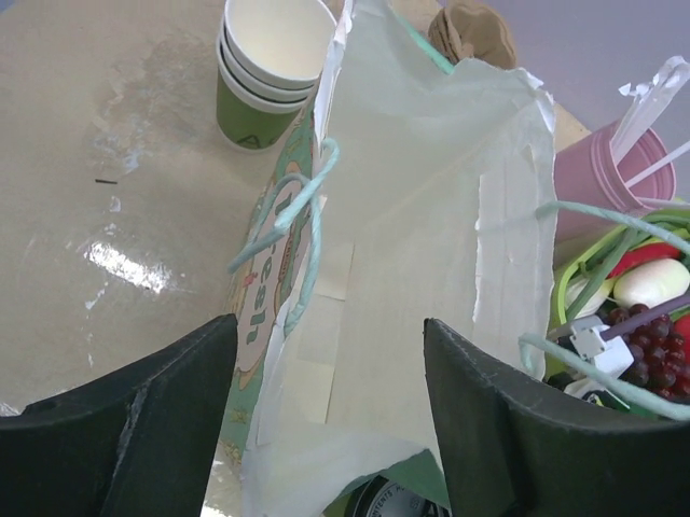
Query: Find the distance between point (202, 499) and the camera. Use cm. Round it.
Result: about 12 cm
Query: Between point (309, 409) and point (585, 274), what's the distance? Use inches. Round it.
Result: about 13 in
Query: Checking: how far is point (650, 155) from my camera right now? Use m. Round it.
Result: about 0.47 m
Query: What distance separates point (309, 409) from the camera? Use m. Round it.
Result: about 0.39 m
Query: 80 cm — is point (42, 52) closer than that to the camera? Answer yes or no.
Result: yes
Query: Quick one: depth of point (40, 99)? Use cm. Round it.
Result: about 36 cm
